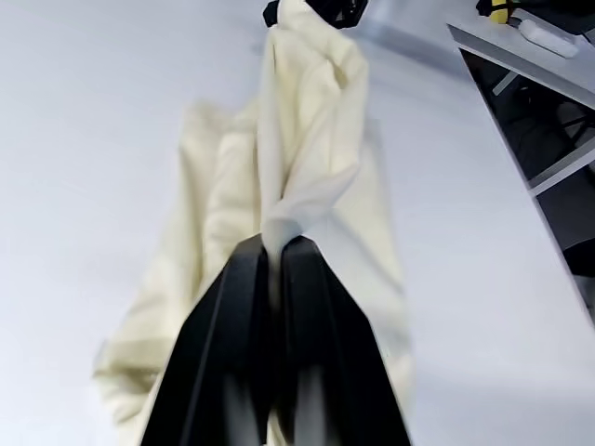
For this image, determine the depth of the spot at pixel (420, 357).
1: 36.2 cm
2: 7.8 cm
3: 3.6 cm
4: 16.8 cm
4: 16.8 cm

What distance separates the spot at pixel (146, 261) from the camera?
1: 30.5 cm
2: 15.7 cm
2: 15.7 cm

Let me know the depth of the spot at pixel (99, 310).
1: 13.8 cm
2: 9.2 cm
1: 13.8 cm

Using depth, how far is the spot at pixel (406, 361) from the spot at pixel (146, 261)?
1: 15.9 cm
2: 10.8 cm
1: 15.9 cm

